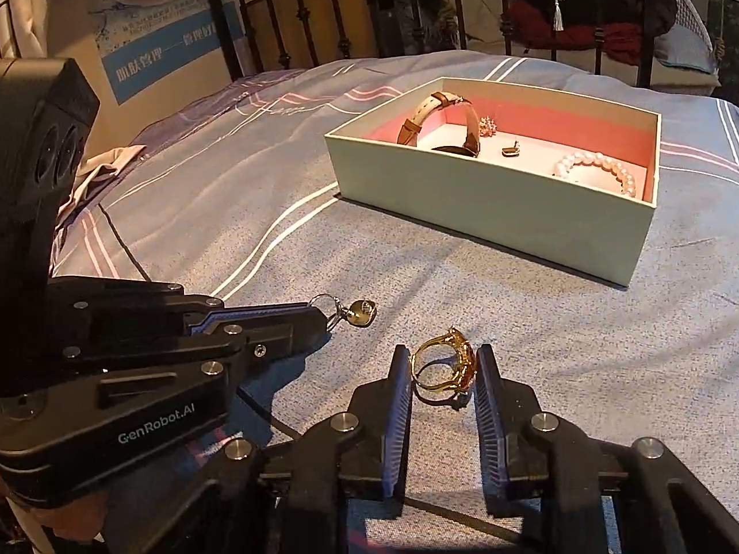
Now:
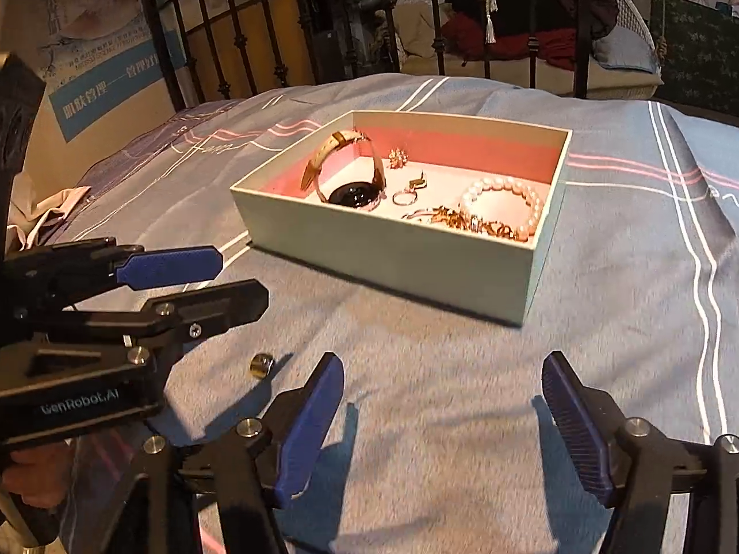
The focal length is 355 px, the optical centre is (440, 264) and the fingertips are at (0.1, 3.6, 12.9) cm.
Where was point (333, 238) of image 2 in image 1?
[440, 189]
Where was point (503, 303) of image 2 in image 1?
[613, 262]
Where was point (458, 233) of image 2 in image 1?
[581, 186]
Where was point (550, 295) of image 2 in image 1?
[649, 263]
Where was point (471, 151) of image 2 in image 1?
[560, 126]
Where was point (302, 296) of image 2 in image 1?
[404, 246]
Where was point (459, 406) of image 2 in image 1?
[578, 357]
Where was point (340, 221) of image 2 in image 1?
[453, 169]
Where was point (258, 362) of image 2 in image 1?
[358, 308]
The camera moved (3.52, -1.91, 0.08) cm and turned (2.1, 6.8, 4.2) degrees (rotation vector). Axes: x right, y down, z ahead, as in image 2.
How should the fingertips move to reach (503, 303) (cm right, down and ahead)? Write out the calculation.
In image 1: (613, 262)
Lens distortion: too large to triangulate
Depth by eye ≈ 16.5 cm
Right of the camera = (x - centre x) · depth / focal length = (503 - 440) · 16.5 / 355 = 2.9 cm
Down from the camera = (y - centre y) · depth / focal length = (303 - 264) · 16.5 / 355 = 1.8 cm
Offset = (right, down, depth) - fingertips = (2.9, 1.8, 16.5) - (0.1, 3.6, 12.9) = (2.8, -1.8, 3.6) cm
Would the fingertips close on that exact spot? no
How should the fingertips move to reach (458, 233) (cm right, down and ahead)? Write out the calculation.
In image 1: (581, 186)
Lens distortion: too large to triangulate
Depth by eye ≈ 14.8 cm
Right of the camera = (x - centre x) · depth / focal length = (458 - 440) · 14.8 / 355 = 0.8 cm
Down from the camera = (y - centre y) · depth / focal length = (233 - 264) · 14.8 / 355 = -1.3 cm
Offset = (right, down, depth) - fingertips = (0.8, -1.3, 14.8) - (0.1, 3.6, 12.9) = (0.7, -4.9, 1.9) cm
Would the fingertips close on that exact spot? no
